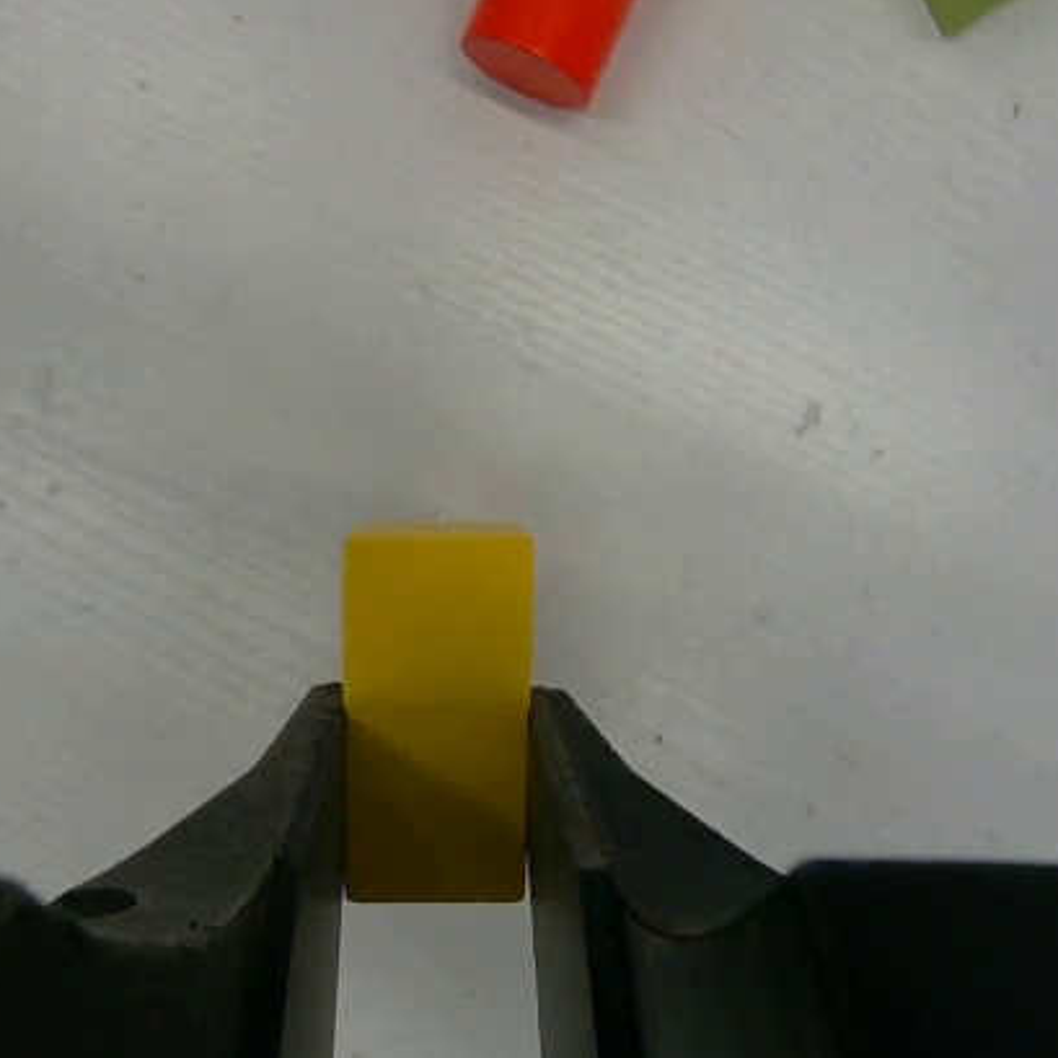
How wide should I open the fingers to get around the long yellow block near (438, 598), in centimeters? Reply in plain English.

The physical width of the long yellow block near (438, 598) comes out to 2.3 centimeters.

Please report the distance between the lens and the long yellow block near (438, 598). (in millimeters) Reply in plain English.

Relative to the camera, the long yellow block near (438, 598) sits at a depth of 130 millimeters.

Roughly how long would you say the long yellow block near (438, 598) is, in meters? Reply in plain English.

At its longest, the long yellow block near (438, 598) measures roughly 0.050 meters.

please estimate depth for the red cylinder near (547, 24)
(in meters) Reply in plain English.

In this image, the depth of the red cylinder near (547, 24) is roughly 0.155 meters.

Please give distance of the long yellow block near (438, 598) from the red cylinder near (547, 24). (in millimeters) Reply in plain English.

The distance separating the long yellow block near (438, 598) and the red cylinder near (547, 24) is roughly 92 millimeters.

